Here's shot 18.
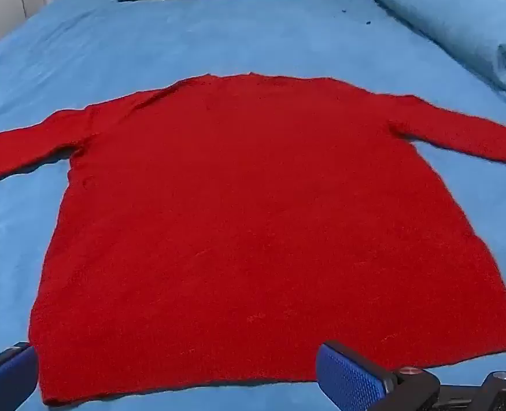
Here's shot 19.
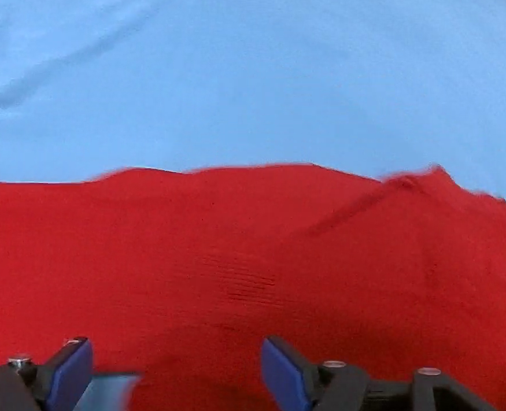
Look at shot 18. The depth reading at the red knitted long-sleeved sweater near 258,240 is 15.5 inches.
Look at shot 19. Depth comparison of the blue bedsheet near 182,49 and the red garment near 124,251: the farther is the blue bedsheet.
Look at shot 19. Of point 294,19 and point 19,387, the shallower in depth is point 19,387.
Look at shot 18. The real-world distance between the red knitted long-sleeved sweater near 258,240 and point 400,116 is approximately 13.8 inches.
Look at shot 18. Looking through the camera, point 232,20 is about 40.7 inches away.
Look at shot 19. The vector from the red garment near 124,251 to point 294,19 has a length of 13.0 inches.
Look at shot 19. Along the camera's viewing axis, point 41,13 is 14.2 inches out.
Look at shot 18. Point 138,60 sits 31.4 inches from the camera.
